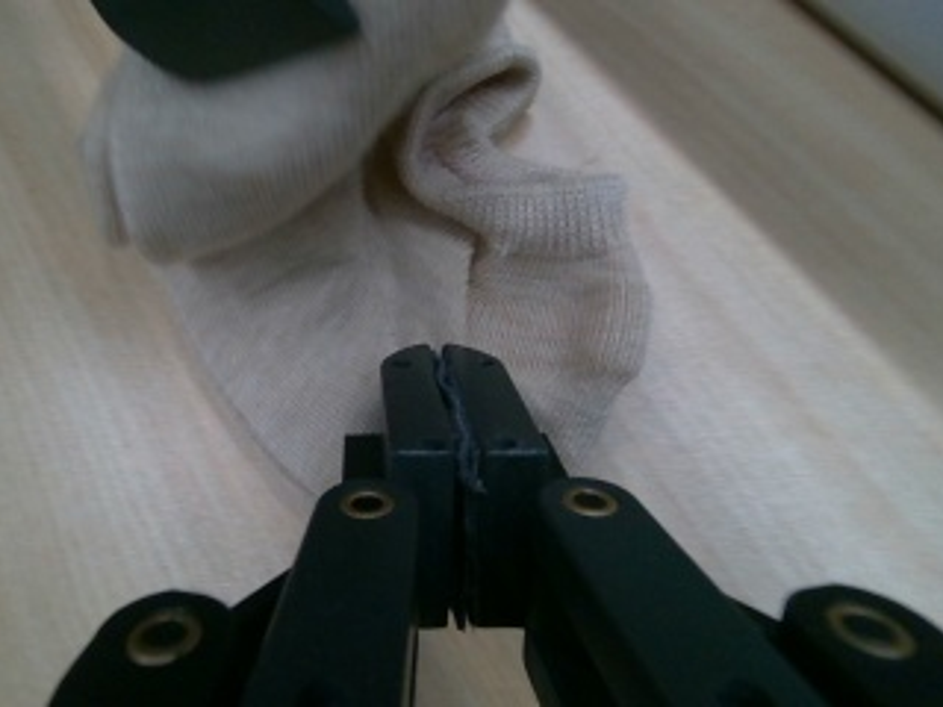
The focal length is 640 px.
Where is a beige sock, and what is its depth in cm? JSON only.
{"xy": [458, 245], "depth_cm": 10.9}
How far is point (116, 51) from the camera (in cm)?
15.0
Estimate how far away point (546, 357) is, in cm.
10.1
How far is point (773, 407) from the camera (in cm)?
11.3
